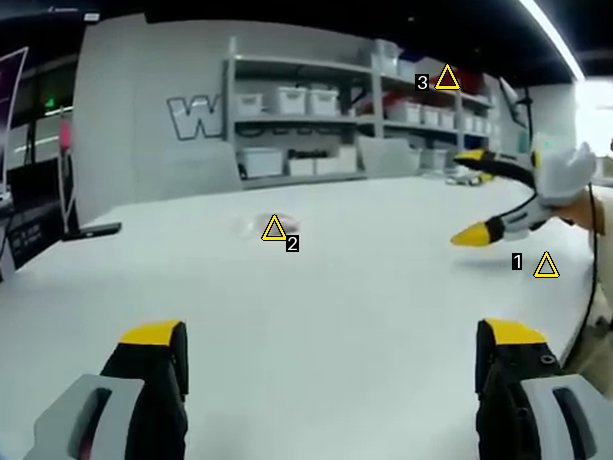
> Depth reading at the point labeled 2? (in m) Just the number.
0.49
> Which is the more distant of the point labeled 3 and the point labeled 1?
point labeled 3
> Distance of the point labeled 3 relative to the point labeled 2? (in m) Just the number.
5.04
